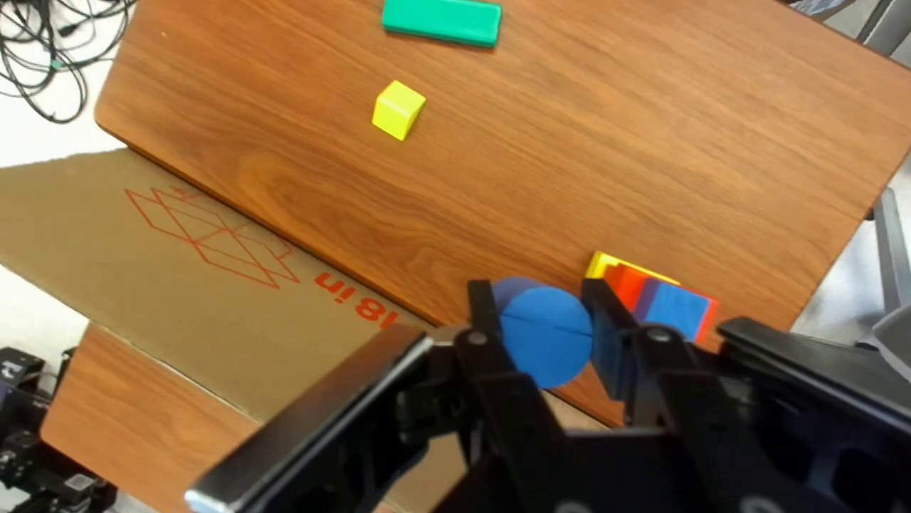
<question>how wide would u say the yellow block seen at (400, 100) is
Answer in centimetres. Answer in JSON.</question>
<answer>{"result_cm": 3.3}</answer>
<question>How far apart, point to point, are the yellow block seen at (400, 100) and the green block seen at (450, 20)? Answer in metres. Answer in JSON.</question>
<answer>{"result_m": 0.072}</answer>
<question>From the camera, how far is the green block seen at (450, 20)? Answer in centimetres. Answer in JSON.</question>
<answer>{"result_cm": 39.9}</answer>
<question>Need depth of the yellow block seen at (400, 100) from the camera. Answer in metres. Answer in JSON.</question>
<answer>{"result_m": 0.408}</answer>
